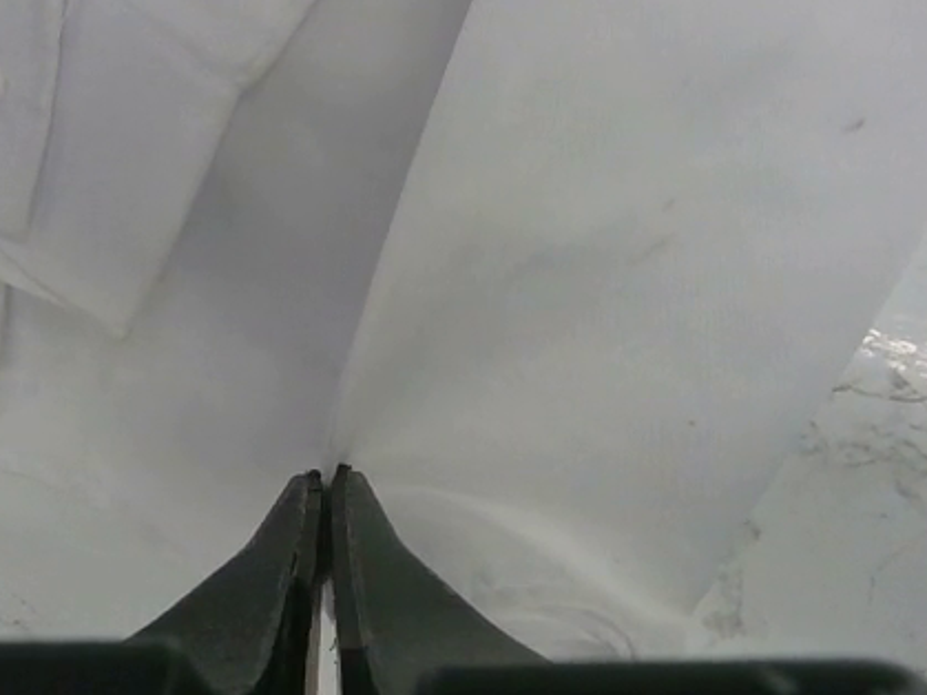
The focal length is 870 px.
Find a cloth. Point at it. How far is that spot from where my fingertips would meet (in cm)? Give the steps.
Where the fingertips would meet: pixel (325, 492), depth ≈ 14.9 cm
Cloth: pixel (733, 65), depth ≈ 15.3 cm
Ahead = object depth - fingertip depth = 15.3 - 14.9 = 0.4 cm
Right of the fingertips ≈ 7.2 cm
Down from the fingertips ≈ -7.5 cm
Straight-line distance = sqrt(ahead^2 + right^2 + down^2) = sqrt(0.4^2 + 7.2^2 + (-7.5)^2) = 10.4 cm
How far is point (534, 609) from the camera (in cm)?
20.1
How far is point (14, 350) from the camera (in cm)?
21.3
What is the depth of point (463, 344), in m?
0.182
